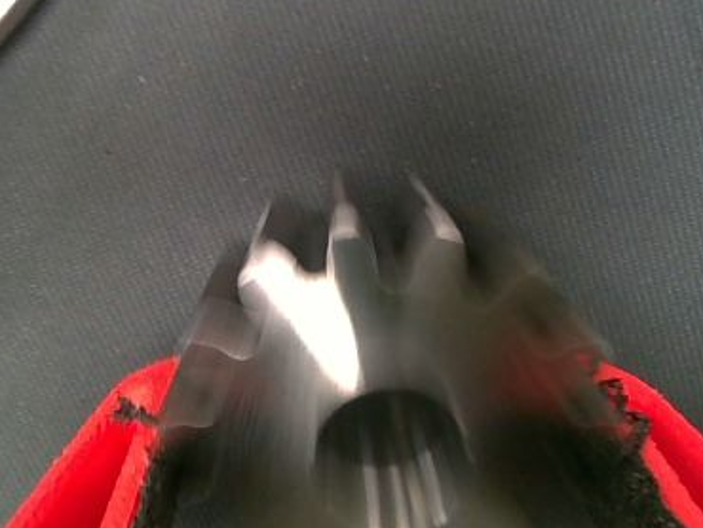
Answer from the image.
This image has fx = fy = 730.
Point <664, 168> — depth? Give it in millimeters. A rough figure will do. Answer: 108
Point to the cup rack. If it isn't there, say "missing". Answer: missing
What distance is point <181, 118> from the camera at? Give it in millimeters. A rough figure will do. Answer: 102
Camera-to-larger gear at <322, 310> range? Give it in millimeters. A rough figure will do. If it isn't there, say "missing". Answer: 75
